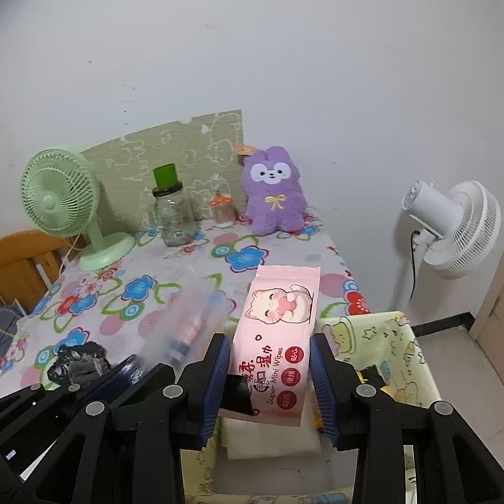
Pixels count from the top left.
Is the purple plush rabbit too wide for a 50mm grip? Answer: yes
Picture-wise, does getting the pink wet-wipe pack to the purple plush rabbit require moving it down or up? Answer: up
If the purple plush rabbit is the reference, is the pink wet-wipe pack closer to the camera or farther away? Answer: closer
